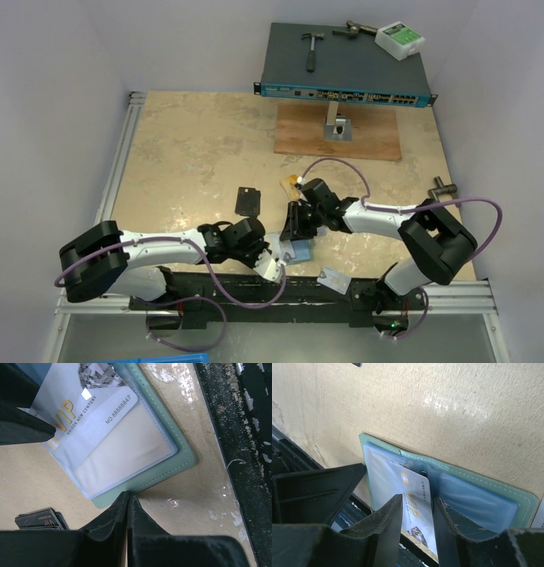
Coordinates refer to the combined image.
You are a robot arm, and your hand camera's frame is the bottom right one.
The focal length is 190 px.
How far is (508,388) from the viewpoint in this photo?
3.46 inches

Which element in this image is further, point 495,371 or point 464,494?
point 464,494

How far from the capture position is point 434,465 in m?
0.140

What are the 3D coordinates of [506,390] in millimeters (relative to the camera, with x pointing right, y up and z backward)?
(49, 37, -89)

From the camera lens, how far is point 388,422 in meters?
0.157

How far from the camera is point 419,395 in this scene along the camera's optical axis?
0.408 feet

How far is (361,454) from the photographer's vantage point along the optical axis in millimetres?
208

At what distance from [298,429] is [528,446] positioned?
318 mm

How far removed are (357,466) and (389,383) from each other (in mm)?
96

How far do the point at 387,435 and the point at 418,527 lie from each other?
3.60 inches

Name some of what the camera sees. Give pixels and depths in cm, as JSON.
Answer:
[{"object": "silver credit card", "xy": [416, 499], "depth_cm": 16.1}, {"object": "teal card holder", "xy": [490, 490], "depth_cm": 11.9}]

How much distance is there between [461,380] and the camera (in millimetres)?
102

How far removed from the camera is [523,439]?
93mm

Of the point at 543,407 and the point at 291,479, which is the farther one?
the point at 291,479

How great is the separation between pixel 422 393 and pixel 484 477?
69 millimetres

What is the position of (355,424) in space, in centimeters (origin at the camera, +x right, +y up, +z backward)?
(-5.2, 4.0, -19.0)

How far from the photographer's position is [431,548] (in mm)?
176

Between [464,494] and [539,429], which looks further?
[464,494]
